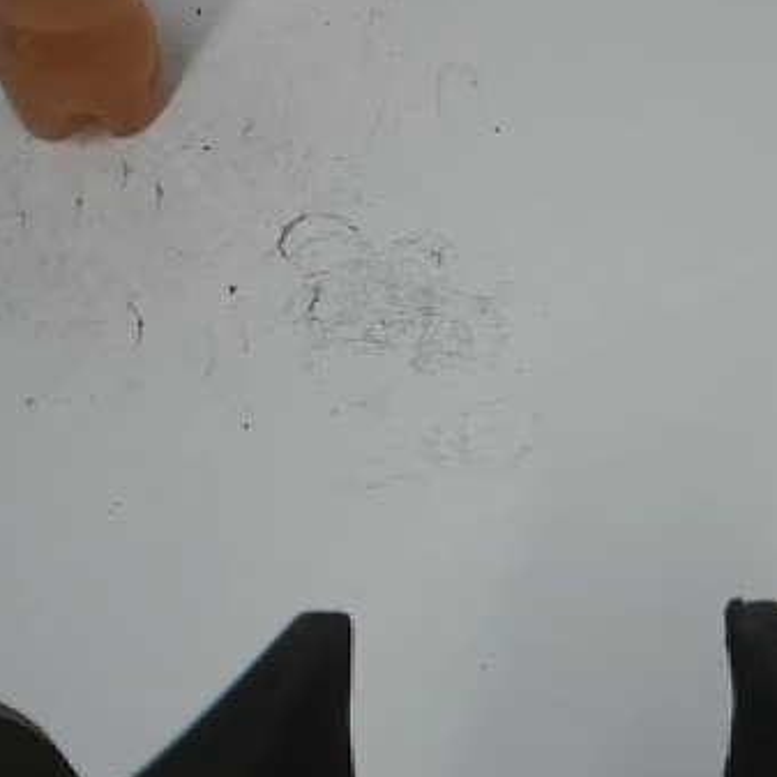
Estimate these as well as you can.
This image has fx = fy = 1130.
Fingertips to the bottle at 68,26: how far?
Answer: Something like 35.4cm.
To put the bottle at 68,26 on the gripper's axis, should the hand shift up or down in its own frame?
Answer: Move up.
